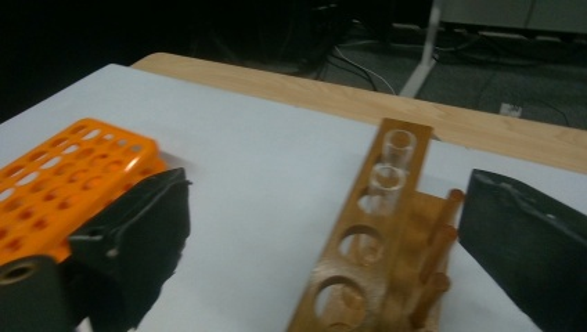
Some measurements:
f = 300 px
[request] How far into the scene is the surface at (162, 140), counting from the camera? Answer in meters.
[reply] 0.371
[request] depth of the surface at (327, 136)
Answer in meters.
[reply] 0.341
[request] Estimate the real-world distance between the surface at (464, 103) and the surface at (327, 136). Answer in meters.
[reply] 1.281
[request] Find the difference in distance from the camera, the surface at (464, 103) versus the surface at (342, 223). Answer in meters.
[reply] 1.198
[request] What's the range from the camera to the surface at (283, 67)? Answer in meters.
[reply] 1.634
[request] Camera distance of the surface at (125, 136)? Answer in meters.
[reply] 0.301
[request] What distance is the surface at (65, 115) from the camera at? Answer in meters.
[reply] 0.441
